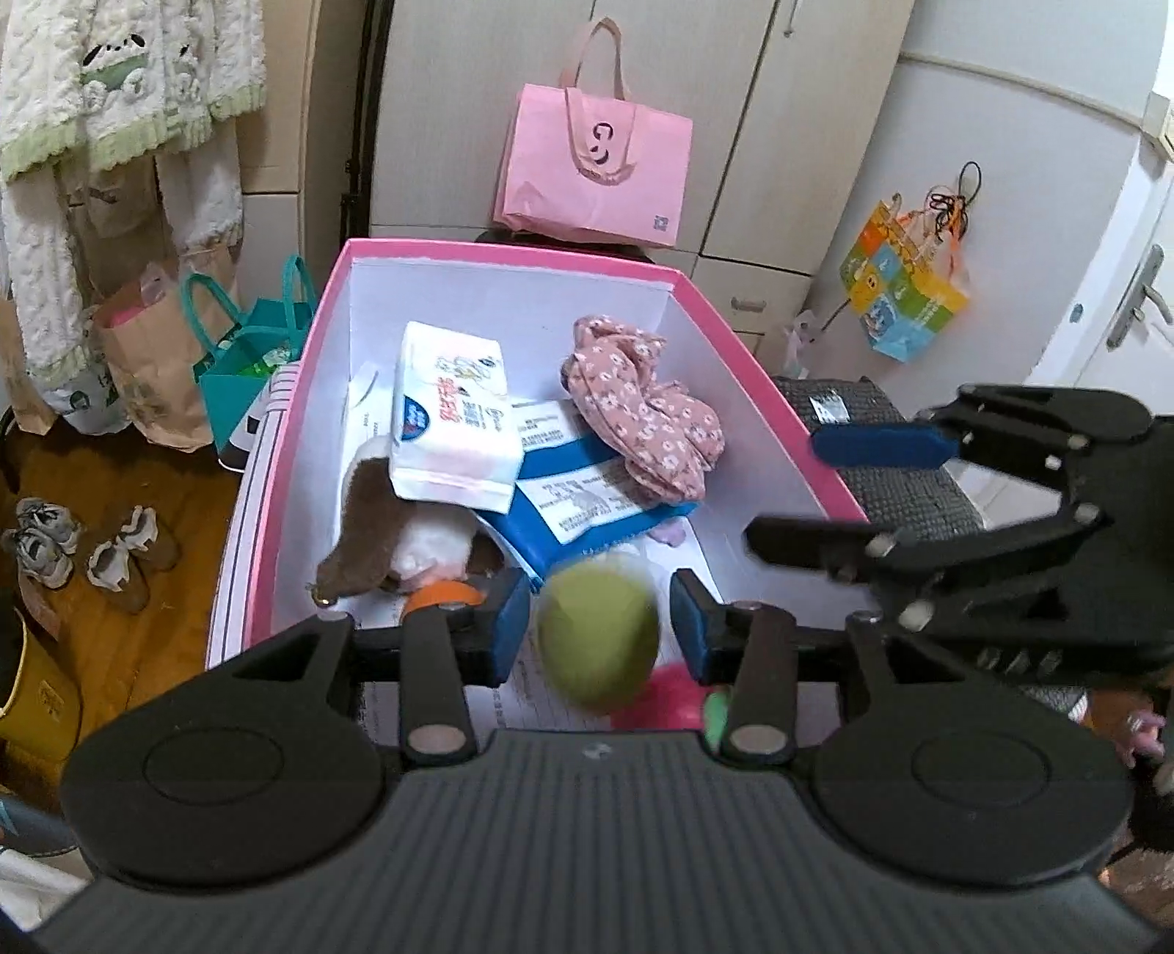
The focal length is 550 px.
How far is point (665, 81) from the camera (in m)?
0.86
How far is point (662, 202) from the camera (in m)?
0.90
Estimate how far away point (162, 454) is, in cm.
99.3
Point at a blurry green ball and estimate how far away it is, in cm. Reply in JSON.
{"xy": [599, 639], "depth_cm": 13.2}
